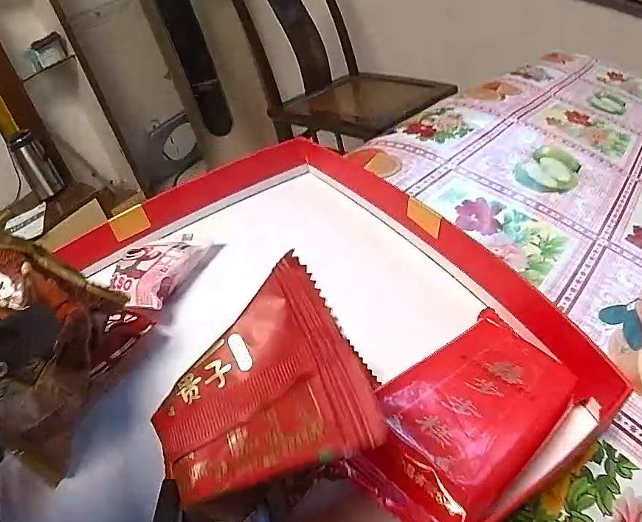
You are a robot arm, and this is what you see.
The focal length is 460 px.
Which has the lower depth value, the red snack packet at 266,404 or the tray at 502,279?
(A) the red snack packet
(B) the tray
A
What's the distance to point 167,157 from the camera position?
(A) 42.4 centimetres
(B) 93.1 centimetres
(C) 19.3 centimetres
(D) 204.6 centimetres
D
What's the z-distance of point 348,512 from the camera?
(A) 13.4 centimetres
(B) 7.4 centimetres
A
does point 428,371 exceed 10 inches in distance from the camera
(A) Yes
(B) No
B
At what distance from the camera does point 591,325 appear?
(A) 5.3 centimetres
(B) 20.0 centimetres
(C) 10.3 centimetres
B
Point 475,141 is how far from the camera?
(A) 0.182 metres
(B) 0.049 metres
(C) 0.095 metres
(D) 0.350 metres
D
